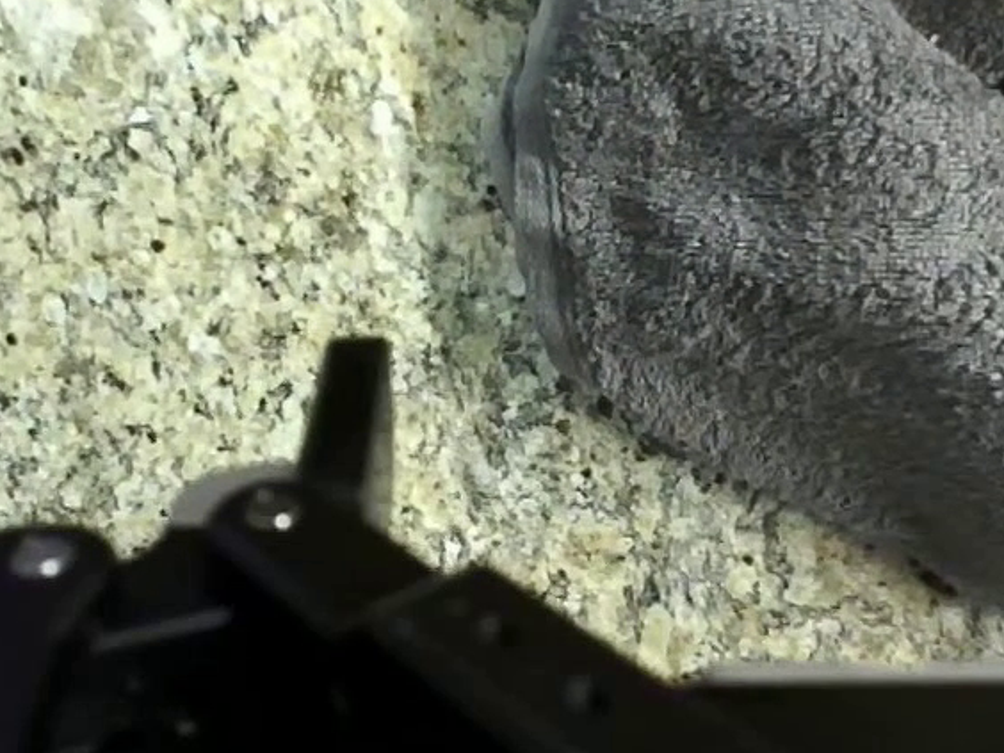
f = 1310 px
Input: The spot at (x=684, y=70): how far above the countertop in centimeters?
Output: 7.4 cm
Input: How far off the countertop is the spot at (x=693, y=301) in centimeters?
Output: 7.6 cm
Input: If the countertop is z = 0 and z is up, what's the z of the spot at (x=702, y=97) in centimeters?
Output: 7.6 cm
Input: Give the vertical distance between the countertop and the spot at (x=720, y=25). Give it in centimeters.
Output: 7.9 cm
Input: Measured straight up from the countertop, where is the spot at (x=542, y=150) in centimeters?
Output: 4.7 cm
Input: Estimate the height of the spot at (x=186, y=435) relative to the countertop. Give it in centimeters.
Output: 0.0 cm
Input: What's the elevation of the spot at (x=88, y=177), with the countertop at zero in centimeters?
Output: 0.0 cm
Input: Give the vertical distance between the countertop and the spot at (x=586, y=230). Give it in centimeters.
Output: 5.7 cm
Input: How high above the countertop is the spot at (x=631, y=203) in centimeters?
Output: 6.4 cm
